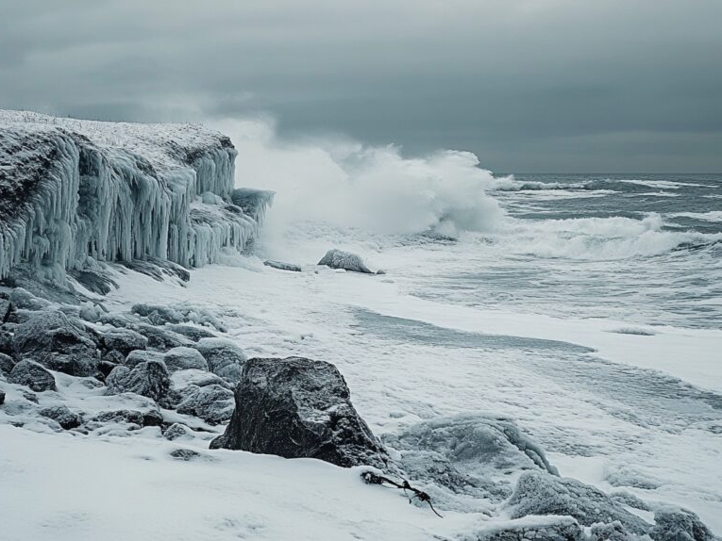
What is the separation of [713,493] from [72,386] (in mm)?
6310

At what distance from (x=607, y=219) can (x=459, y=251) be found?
43.5 feet

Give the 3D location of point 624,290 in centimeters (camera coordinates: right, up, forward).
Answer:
(759, -58, 1883)

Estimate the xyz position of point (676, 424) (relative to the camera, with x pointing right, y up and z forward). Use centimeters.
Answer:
(383, -188, 795)

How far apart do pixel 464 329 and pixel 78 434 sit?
29.6ft

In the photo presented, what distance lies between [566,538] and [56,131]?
41.6 feet

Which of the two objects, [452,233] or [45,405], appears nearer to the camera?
[45,405]

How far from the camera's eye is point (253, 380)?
5.10 meters

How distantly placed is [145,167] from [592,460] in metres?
13.4

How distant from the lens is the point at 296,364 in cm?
514

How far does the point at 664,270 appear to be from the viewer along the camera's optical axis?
23137mm

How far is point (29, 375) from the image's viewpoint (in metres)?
6.23

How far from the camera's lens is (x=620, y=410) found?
840 centimetres

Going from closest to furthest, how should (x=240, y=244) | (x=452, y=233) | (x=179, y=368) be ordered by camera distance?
(x=179, y=368) < (x=240, y=244) < (x=452, y=233)

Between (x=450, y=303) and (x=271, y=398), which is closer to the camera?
(x=271, y=398)

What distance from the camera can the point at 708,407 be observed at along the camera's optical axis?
8.60 meters

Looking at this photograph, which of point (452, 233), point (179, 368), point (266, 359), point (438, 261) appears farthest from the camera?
point (452, 233)

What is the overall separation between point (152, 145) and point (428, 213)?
1665 cm

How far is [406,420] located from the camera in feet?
24.6

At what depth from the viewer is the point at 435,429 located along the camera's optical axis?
6.37m

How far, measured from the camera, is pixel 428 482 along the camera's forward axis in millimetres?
4832

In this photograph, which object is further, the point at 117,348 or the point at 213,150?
the point at 213,150

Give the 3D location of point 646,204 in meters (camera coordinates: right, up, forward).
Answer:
(23.77, 5.55, 54.49)
